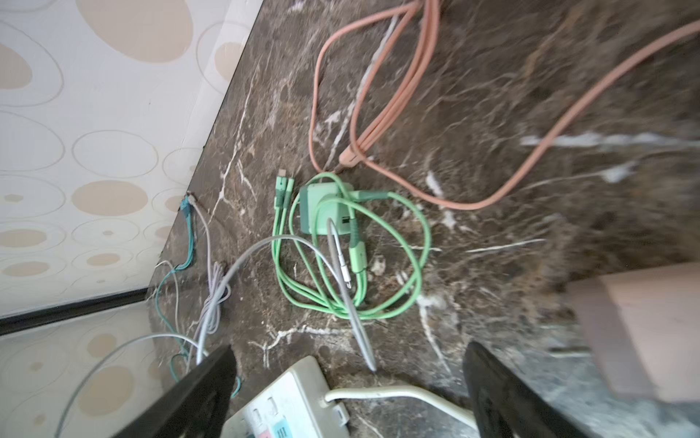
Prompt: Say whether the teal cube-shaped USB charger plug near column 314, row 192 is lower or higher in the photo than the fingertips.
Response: higher

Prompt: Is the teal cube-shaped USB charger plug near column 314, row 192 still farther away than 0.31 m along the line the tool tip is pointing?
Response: no

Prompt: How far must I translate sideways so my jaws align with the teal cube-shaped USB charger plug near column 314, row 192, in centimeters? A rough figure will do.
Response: 3 to the left

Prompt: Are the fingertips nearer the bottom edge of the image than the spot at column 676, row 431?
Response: no

